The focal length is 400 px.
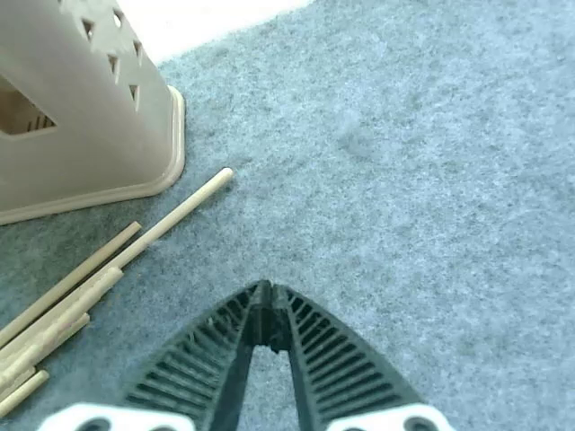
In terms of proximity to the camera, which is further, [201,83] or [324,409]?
[201,83]

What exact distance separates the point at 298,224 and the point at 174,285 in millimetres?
63

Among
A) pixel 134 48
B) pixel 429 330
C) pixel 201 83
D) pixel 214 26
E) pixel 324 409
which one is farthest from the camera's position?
pixel 214 26

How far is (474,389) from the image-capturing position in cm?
14.8

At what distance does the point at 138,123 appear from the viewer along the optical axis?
0.582ft

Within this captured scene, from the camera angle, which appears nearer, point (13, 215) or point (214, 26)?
point (13, 215)

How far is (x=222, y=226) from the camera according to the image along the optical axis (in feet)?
0.635

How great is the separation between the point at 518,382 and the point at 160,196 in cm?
17.7

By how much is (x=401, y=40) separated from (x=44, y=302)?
0.740ft

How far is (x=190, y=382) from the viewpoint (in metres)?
0.084

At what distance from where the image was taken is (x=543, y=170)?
181 mm

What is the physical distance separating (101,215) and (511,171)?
19.9 centimetres

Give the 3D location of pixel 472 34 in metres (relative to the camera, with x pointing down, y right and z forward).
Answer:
(-0.099, 0.096, 0.223)

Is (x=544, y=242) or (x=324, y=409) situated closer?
(x=324, y=409)

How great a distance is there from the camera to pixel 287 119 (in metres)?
0.216

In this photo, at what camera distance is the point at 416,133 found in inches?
7.88

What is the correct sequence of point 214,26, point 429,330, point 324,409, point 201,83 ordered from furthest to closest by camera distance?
point 214,26 > point 201,83 > point 429,330 > point 324,409

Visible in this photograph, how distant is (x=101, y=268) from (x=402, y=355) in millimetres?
142

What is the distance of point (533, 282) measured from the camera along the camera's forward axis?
162 millimetres

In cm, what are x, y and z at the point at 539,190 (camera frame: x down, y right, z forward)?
(-1.1, 10.6, 17.8)

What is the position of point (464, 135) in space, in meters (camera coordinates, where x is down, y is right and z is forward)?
(-0.039, 0.080, 0.195)

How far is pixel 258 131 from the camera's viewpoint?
21.6 centimetres

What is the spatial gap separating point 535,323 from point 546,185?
6.2 centimetres
